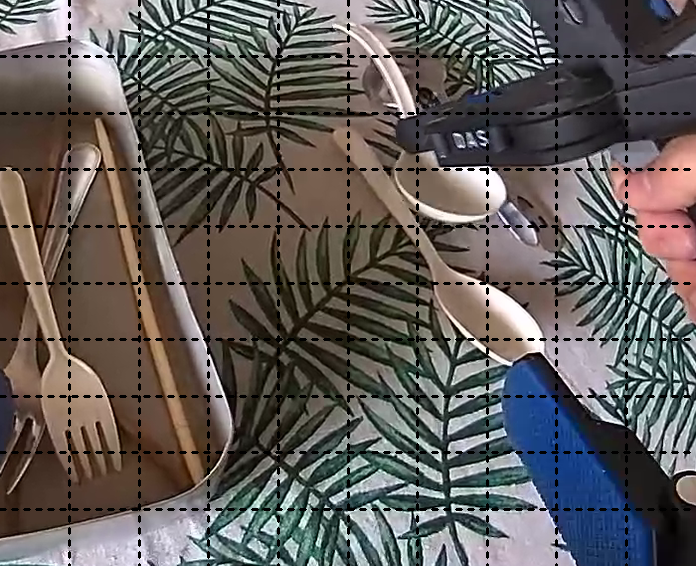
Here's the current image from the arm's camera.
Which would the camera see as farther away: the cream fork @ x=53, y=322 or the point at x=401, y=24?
point at x=401, y=24

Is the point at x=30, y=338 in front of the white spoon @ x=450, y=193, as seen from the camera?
yep

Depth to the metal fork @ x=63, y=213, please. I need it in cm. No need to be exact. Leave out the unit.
26

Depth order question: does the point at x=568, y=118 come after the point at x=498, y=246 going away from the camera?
nope

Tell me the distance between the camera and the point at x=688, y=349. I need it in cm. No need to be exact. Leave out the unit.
30

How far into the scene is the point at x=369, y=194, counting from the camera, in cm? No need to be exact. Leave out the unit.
31

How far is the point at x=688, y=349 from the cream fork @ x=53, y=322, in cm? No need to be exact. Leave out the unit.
31

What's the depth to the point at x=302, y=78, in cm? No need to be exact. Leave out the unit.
34

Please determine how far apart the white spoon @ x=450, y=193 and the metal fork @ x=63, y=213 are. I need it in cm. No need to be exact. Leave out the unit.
19

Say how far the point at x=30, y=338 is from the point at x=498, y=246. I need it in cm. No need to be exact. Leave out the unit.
22

